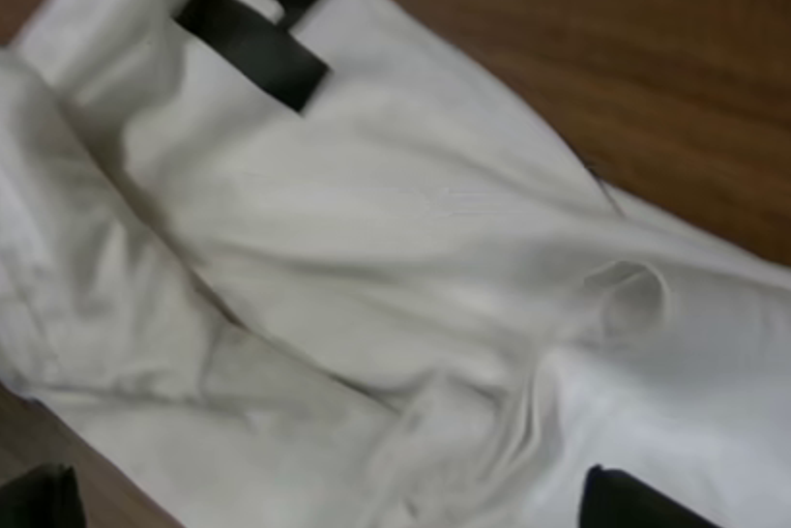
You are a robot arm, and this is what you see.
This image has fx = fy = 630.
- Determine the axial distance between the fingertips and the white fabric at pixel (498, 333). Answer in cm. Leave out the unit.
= 10.3
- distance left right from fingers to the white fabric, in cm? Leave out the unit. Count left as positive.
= -5.3
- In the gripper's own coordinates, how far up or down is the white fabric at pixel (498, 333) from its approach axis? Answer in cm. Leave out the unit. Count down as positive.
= 3.2
